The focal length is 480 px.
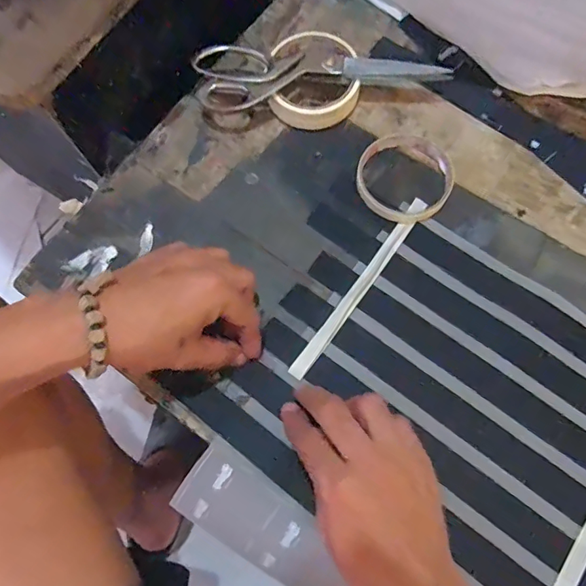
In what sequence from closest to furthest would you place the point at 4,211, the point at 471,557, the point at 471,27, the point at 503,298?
the point at 471,557 → the point at 503,298 → the point at 471,27 → the point at 4,211

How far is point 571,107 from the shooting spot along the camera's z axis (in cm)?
45.2

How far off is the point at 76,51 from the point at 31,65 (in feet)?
0.14

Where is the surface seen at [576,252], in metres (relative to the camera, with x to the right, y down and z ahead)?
(0.239, -0.034, 0.407)

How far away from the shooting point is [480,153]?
44.2cm

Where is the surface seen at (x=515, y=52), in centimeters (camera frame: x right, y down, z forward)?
(20.0, -21.7, 43.3)

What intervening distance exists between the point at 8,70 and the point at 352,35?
32.2cm

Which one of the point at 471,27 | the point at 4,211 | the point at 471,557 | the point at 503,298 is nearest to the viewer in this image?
the point at 471,557

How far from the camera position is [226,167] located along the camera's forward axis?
1.455 feet

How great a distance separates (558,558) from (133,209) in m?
0.42

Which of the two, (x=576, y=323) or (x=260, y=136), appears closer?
(x=576, y=323)

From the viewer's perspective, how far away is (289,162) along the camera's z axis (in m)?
0.44

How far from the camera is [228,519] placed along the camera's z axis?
1.161 ft

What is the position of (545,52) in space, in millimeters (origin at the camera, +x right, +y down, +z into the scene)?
(226, -215, 432)

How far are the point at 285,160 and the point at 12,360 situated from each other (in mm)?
282

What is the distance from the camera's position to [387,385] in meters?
0.41

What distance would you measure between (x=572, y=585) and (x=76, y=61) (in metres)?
0.58

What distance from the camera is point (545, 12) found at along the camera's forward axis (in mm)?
412

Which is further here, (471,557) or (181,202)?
(181,202)

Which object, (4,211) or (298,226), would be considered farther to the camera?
(4,211)

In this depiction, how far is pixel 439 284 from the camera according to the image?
41.1cm

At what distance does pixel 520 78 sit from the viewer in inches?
17.58

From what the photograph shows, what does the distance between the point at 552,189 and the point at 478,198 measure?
0.225 ft
